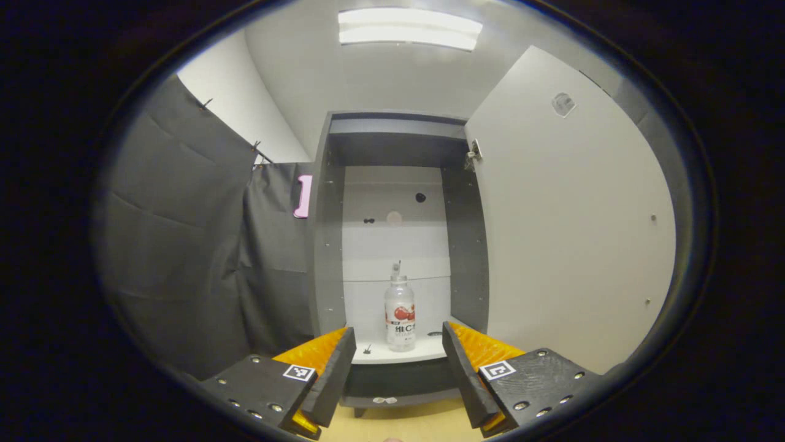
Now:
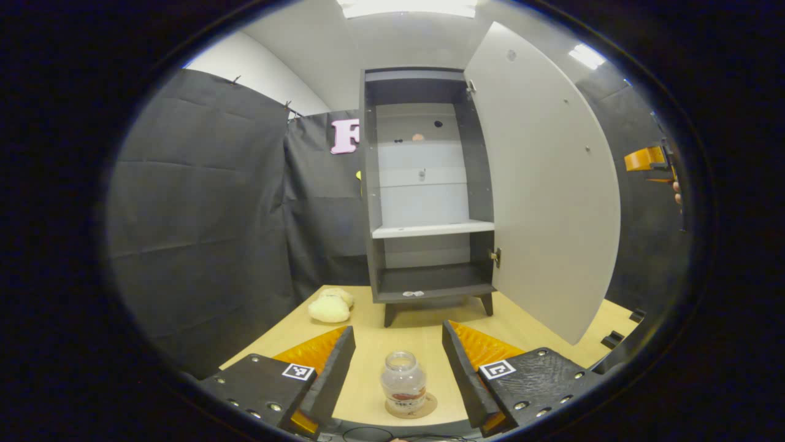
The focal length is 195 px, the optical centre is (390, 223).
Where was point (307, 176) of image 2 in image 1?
[266, 241]
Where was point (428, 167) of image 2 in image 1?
[405, 257]
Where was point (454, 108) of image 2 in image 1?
[441, 174]
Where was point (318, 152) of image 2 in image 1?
[280, 213]
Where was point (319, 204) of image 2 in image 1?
[275, 277]
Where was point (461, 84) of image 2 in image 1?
[459, 144]
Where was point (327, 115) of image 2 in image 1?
[296, 166]
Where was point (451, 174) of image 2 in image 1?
[431, 266]
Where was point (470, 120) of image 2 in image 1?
[466, 195]
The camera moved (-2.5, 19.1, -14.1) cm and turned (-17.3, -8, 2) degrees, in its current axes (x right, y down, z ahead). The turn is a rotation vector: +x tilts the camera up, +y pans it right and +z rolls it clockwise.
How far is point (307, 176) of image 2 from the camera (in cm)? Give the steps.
Same point in image 1: (266, 241)
Lens distortion: too large to triangulate
Depth by eye: about 123.6 cm
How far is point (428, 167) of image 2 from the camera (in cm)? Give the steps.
Same point in image 1: (405, 257)
Lens distortion: too large to triangulate
Depth by eye: about 77.7 cm
